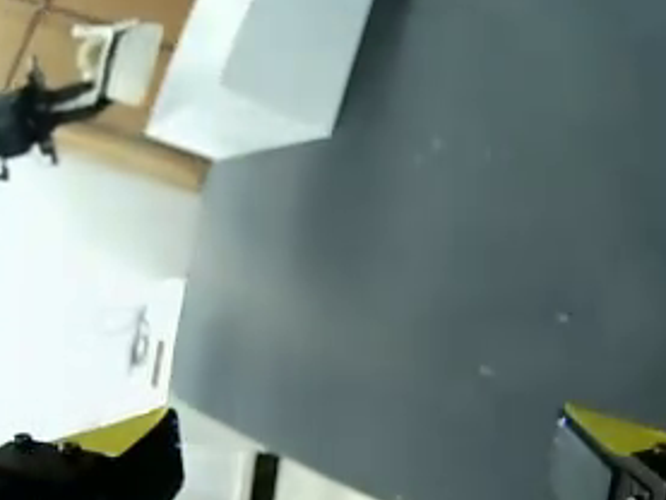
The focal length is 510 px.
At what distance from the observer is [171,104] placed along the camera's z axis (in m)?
0.68

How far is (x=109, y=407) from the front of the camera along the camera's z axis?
1.53m

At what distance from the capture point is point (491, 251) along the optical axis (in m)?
0.33

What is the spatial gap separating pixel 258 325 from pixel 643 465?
54.3 cm

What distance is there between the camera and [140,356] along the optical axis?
1515 mm

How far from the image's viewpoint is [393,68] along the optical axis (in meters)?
0.49

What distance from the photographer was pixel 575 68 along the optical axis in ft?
0.99

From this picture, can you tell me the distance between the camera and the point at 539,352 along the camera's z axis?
277mm

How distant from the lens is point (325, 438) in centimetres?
42.8

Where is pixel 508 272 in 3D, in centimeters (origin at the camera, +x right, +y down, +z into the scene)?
(11.2, 1.5, 31.4)

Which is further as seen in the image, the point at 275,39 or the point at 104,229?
the point at 104,229

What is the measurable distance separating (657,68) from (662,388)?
186 millimetres

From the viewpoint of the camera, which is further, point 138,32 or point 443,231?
point 138,32

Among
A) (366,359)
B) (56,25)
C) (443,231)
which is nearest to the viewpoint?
(443,231)

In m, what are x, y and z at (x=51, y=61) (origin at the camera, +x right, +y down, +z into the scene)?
(-0.903, -0.587, 1.362)

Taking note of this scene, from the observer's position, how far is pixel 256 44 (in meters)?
0.50

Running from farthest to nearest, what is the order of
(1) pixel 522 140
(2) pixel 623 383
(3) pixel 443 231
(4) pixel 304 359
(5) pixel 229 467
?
(5) pixel 229 467 → (4) pixel 304 359 → (3) pixel 443 231 → (1) pixel 522 140 → (2) pixel 623 383

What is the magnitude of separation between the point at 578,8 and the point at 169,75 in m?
0.68

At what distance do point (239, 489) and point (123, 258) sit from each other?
3.039 feet

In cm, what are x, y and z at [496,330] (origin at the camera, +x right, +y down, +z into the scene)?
(10.3, 5.2, 30.9)

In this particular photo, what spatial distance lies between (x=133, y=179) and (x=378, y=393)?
145.0 cm

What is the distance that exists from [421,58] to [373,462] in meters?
0.36

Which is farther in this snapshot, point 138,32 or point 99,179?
point 99,179
